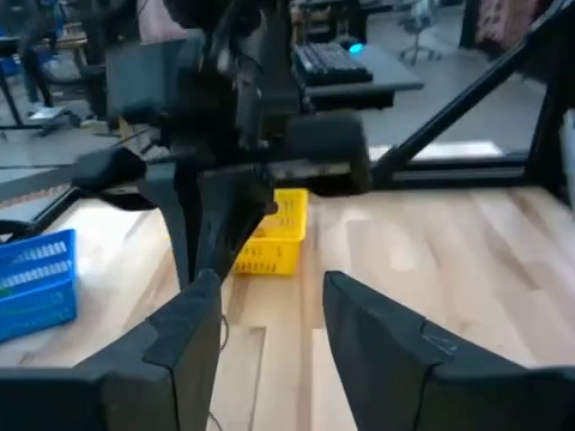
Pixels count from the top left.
Looking at this photo, what's the depth of the yellow basket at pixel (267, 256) in cm? Round it. ~42 cm
